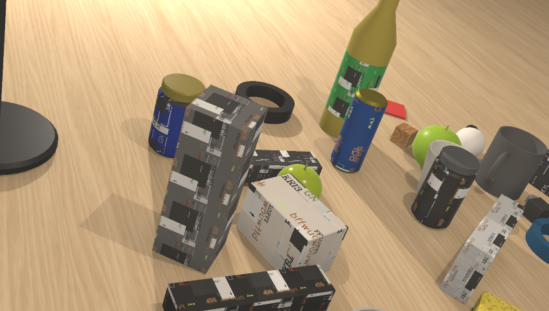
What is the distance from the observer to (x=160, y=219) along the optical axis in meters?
0.730

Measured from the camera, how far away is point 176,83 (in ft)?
2.898

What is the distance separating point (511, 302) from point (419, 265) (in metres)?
0.134

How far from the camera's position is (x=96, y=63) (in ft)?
3.610

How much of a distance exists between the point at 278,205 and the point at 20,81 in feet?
1.587

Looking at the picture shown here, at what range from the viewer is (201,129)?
657 millimetres

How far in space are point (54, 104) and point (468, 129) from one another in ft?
2.390

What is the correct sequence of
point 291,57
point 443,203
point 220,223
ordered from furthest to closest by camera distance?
point 291,57, point 443,203, point 220,223

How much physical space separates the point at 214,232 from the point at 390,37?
492mm

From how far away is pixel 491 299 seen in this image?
0.804 m

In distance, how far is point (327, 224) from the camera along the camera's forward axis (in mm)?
771

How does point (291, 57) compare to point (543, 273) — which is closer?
point (543, 273)

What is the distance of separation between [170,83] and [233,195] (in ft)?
0.799

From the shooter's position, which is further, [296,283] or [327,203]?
[327,203]

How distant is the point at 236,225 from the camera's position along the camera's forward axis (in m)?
0.835

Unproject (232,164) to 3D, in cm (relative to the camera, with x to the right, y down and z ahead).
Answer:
(-4.5, 1.0, 66.6)

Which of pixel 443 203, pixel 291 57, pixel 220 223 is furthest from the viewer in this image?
pixel 291 57

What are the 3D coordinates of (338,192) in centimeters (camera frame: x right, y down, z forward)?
(9.9, 5.7, 97.6)

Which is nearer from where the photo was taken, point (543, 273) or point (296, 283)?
point (296, 283)

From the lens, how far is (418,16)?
189.9 cm

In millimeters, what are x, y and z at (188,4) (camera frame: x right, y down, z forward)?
(-199, -347, 1449)

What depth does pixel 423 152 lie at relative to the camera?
1080mm

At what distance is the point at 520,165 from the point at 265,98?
0.462 metres
